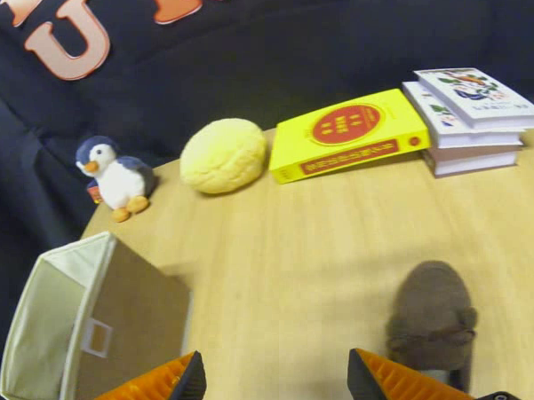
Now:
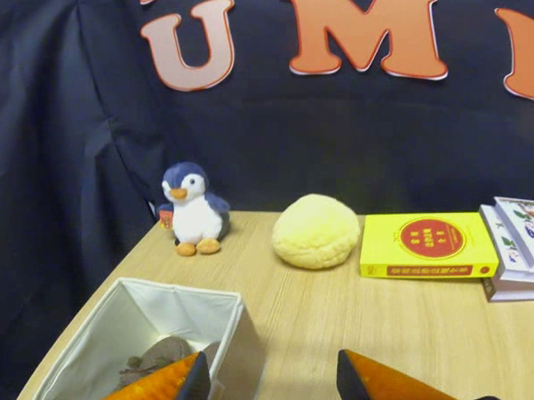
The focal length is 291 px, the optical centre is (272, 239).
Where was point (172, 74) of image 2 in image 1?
[65, 68]
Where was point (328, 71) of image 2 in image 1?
[192, 11]
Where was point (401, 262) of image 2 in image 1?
[312, 156]
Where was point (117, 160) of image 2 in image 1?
[53, 160]
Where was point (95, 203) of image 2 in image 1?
[48, 204]
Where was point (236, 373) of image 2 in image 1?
[135, 313]
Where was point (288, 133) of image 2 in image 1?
[180, 77]
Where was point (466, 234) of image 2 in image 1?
[384, 110]
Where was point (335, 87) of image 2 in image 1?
[206, 22]
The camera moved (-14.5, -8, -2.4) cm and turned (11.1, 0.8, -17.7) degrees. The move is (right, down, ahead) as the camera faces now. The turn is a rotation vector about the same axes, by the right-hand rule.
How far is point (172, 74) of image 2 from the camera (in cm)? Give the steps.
Match in image 1: (65, 68)
Lens distortion: too large to triangulate
Depth ≈ 67.1 cm
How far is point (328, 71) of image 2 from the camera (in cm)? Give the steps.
Match in image 1: (192, 11)
Lens distortion: too large to triangulate
Depth ≈ 54.2 cm
